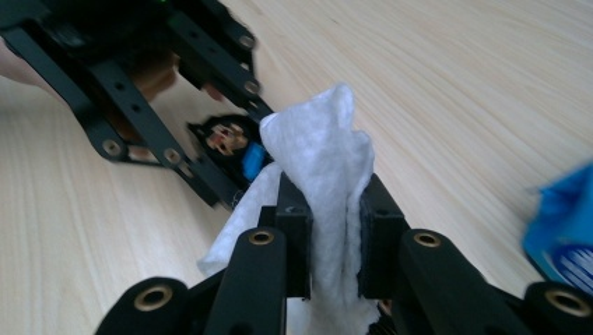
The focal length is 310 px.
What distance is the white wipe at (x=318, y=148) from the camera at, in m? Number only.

0.086

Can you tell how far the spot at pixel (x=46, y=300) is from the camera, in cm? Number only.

16.0

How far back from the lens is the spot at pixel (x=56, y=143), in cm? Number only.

22.2

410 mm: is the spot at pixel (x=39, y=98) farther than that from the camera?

Nope

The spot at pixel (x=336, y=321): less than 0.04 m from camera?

Nope

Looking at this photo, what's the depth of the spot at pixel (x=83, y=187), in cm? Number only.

20.0

